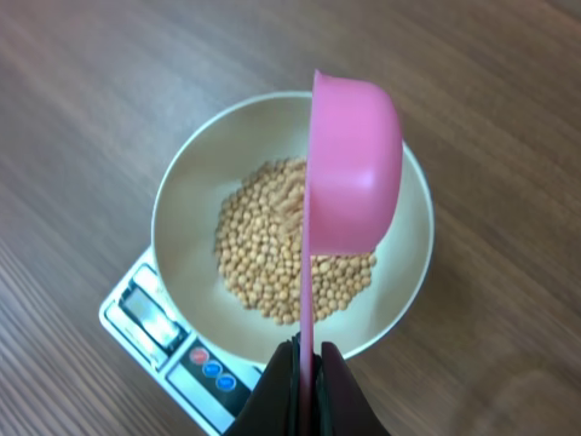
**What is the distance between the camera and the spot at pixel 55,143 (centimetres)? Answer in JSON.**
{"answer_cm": 38.3}

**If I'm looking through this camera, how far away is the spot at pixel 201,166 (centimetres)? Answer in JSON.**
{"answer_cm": 26.8}

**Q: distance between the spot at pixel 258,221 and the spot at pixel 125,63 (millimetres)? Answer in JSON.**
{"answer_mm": 236}

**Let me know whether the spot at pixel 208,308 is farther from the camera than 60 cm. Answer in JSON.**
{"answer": false}

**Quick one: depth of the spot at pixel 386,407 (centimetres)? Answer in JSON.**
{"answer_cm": 29.4}

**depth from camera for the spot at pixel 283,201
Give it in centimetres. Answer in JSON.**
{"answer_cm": 29.4}

